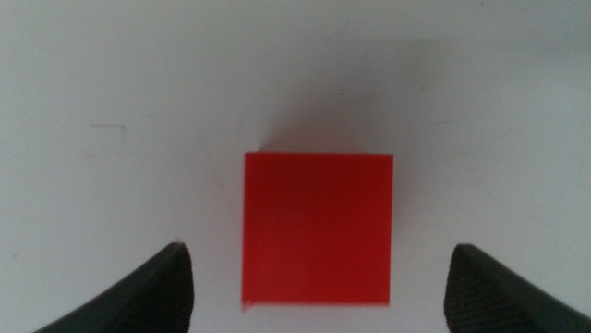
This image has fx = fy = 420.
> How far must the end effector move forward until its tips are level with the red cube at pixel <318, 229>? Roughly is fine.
3 cm.
